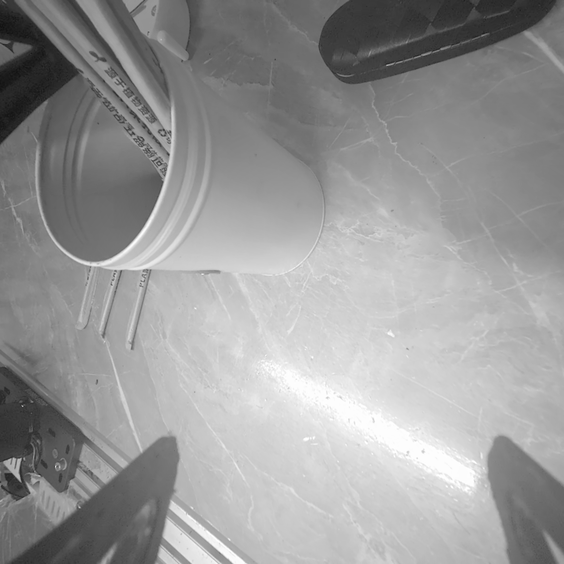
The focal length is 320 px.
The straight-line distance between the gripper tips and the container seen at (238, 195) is 0.124m.
